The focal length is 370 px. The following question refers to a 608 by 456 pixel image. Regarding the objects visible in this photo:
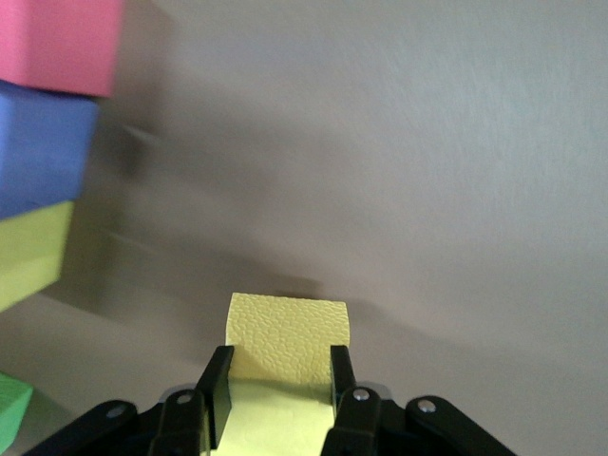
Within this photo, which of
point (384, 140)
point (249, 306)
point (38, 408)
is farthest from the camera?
point (38, 408)

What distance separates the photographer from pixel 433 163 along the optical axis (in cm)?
19.9

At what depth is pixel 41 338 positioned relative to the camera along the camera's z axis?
0.835 feet

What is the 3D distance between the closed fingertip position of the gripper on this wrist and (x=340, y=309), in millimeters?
39

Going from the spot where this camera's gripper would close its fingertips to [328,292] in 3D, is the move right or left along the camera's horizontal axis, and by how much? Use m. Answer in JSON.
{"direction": "right", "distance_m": 0.024}

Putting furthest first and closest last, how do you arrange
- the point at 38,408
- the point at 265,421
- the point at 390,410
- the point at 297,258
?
the point at 38,408
the point at 297,258
the point at 265,421
the point at 390,410

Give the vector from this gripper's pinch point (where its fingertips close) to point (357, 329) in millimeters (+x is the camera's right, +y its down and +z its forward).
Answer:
(43, 3, 67)

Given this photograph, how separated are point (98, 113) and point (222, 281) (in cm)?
12.0

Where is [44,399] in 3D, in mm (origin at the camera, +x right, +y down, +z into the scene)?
(-194, 126, 270)

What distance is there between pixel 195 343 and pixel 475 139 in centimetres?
21.1

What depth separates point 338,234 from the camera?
21.4 cm

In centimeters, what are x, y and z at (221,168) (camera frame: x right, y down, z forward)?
(-4.8, -3.5, 20.9)

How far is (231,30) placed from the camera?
0.188 meters

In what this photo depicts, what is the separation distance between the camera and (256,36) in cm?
18.8

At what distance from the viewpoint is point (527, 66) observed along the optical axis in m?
0.182

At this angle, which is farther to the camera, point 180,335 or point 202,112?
point 180,335

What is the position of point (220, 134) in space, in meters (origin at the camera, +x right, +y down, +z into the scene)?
(-0.047, -0.053, 0.204)

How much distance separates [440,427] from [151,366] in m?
0.215

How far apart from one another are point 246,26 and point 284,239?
0.381ft

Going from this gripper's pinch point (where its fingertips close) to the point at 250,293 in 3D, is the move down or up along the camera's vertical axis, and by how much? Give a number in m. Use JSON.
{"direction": "up", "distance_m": 0.020}

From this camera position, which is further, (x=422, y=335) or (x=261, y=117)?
(x=422, y=335)

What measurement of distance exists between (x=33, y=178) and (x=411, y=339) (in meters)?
0.230

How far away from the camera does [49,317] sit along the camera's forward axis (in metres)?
0.249

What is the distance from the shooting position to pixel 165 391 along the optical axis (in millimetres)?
258

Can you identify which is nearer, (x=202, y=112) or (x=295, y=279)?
(x=202, y=112)

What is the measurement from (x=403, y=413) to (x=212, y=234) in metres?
0.149

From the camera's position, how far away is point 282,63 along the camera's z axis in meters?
0.191
